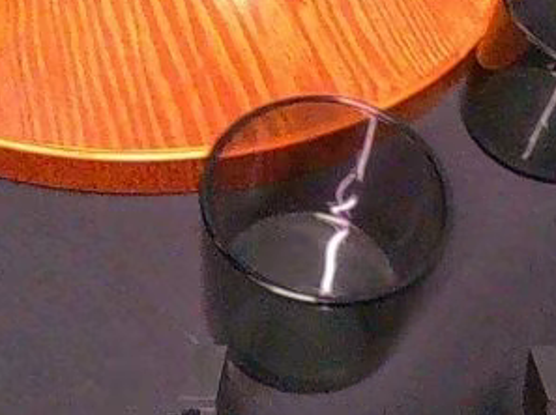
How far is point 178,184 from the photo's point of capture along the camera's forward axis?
25.0 cm

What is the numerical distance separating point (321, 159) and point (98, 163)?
0.071 meters

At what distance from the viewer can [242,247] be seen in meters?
0.242

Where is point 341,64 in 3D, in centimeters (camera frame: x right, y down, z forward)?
(2.6, -5.7, 29.1)

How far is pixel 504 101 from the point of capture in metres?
0.256

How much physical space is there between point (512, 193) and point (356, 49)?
86 mm

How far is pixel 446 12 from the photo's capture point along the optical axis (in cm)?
31.4

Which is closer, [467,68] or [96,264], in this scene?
[96,264]

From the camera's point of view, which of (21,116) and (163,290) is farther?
(21,116)

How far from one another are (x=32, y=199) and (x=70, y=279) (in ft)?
0.111

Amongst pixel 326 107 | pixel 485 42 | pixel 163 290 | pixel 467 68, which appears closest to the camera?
pixel 326 107

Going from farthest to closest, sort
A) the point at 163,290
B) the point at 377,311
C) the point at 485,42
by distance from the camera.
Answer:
the point at 485,42
the point at 163,290
the point at 377,311

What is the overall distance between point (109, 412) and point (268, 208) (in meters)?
0.078

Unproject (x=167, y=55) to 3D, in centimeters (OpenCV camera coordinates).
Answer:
(-4.2, -5.9, 28.8)

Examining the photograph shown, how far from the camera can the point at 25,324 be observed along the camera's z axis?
8.86 inches

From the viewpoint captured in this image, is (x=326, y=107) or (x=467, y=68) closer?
(x=326, y=107)

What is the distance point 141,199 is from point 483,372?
12.4 centimetres

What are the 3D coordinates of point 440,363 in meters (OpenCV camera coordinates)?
(0.050, 0.047, 0.224)

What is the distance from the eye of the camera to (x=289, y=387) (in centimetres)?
21.6

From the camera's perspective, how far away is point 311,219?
252 millimetres

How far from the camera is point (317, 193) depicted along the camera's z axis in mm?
245

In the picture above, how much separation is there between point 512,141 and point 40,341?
0.170m

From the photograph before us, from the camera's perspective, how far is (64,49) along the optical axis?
11.25 inches
